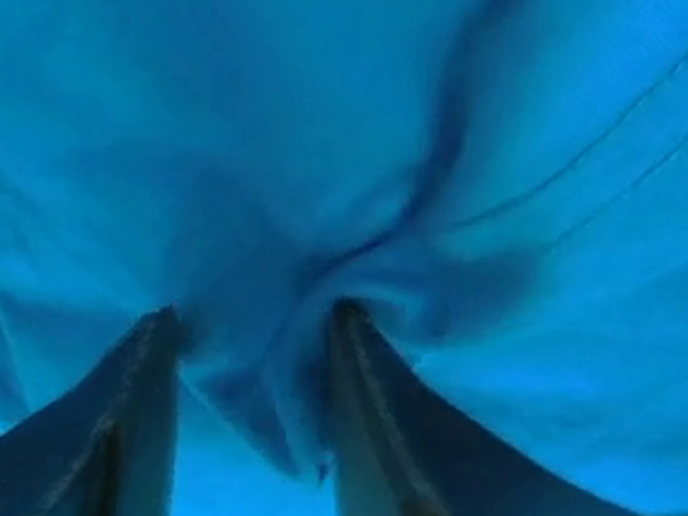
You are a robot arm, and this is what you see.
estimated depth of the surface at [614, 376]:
0.145 m
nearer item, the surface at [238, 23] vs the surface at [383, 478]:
the surface at [383, 478]
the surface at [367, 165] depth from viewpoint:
0.128 m
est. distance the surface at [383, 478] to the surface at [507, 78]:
0.051 m
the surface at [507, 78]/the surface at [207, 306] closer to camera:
the surface at [507, 78]
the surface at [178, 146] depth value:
0.133 m
